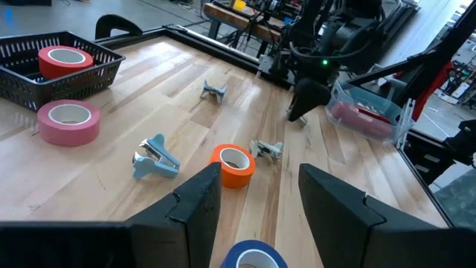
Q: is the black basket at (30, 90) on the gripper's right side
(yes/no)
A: no
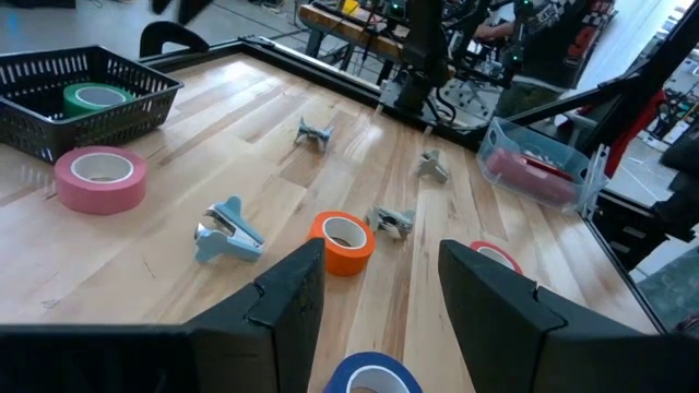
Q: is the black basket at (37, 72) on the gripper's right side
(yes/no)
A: no
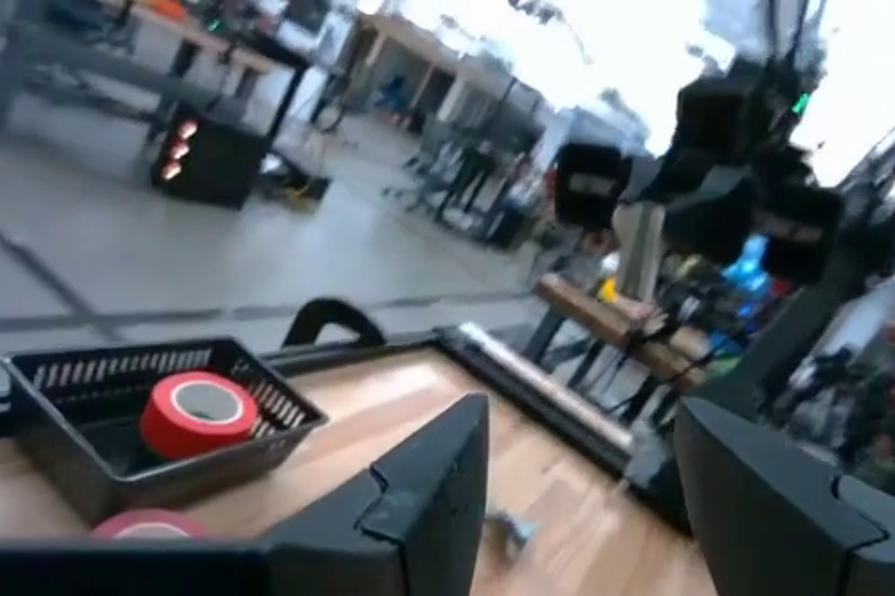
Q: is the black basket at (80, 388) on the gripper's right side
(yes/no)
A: no
